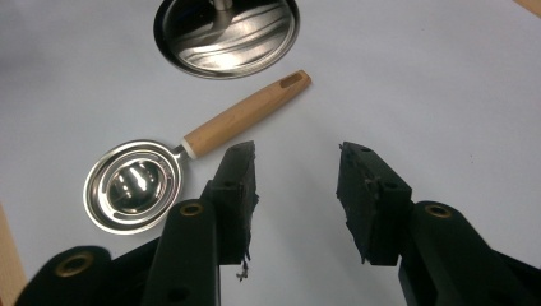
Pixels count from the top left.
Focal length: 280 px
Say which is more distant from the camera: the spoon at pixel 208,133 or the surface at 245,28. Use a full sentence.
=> Of the spoon at pixel 208,133 and the surface at 245,28, the more remote from the camera is the surface at 245,28.
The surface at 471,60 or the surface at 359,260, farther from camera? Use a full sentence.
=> Comparing the surface at 359,260 and the surface at 471,60, the more distant object is the surface at 471,60.
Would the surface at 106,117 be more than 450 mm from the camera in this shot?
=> No
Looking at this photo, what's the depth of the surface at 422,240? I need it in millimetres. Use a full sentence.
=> Relative to the camera, the surface at 422,240 sits at a depth of 63 mm.
